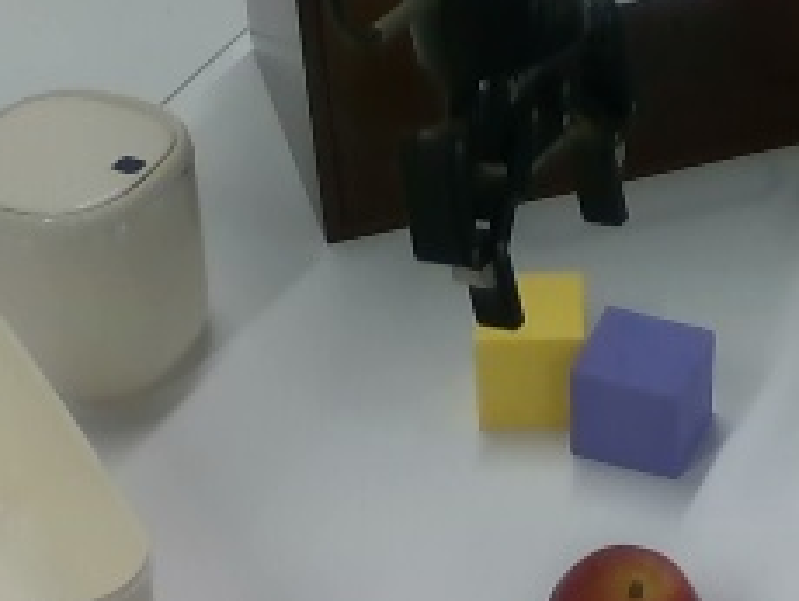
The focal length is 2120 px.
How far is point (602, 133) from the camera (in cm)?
94.6
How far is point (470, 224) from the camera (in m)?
0.869
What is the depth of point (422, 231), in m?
0.878
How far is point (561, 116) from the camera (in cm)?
91.9
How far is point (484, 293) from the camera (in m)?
0.899
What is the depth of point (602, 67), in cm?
95.6
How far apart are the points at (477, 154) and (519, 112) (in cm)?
2.6
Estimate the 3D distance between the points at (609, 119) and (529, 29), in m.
0.106
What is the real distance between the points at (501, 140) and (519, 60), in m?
0.039
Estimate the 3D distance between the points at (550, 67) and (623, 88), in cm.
6.1
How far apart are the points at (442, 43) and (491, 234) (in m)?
0.083
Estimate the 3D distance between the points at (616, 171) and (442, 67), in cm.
12.4
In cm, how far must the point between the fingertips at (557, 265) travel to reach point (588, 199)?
4.4
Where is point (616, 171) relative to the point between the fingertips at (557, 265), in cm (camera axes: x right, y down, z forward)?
2.8, -4.1, 1.3
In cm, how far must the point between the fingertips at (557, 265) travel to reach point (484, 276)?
6.4
